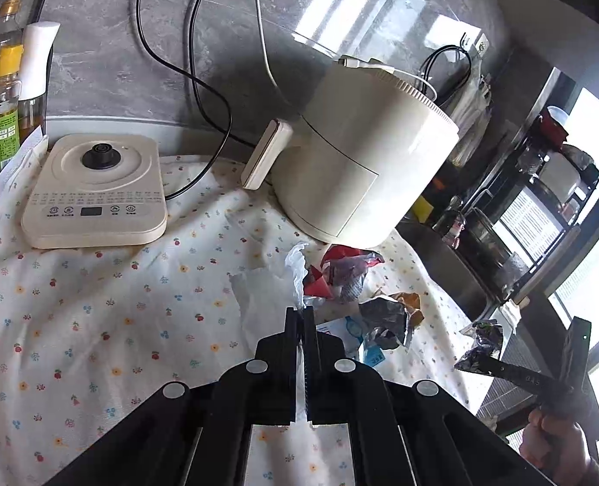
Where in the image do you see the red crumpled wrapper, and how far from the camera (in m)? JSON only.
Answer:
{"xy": [343, 269], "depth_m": 0.308}

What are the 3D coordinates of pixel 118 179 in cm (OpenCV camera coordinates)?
(-21.5, -7.7, 25.6)

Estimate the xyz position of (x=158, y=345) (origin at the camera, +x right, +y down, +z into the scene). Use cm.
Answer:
(-11.5, 8.4, 18.4)

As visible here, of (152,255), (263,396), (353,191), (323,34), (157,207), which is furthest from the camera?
(323,34)

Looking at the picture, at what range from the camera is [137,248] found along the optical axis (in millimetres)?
227

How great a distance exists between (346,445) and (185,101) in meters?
0.500

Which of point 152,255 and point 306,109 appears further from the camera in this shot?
point 306,109

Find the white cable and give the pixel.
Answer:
(262, 36)

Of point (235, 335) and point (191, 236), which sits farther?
point (191, 236)

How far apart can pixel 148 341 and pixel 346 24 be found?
1.818ft

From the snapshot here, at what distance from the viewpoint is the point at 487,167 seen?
2.271 ft

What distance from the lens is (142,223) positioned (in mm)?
232

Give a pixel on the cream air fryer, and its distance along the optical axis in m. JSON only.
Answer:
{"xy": [362, 151], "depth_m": 0.304}

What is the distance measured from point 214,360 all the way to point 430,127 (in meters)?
0.347

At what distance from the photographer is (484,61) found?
0.537 m

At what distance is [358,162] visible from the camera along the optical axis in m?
0.311

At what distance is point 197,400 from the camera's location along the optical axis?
67 mm

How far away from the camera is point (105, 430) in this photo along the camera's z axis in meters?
0.112

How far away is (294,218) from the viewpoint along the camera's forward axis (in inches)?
15.10

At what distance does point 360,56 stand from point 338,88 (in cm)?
22.0
